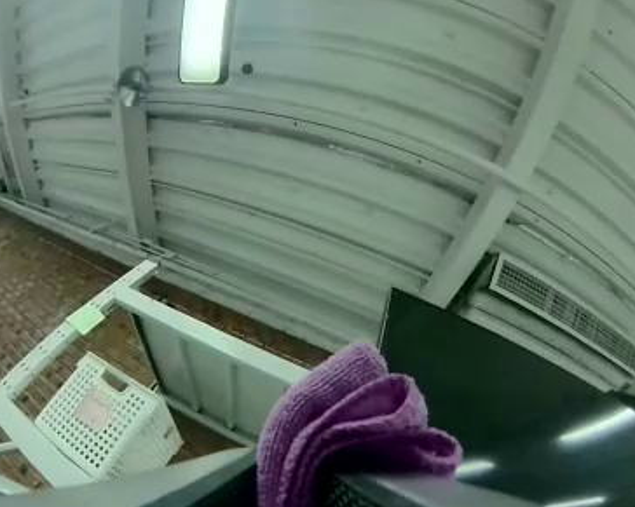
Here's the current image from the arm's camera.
farther from lens, the cloth near (286, 493) or the point at (119, 262):
point at (119, 262)
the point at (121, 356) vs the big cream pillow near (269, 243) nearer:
not visible
shallower of the point at (374, 274) and the point at (307, 434):
point at (307, 434)
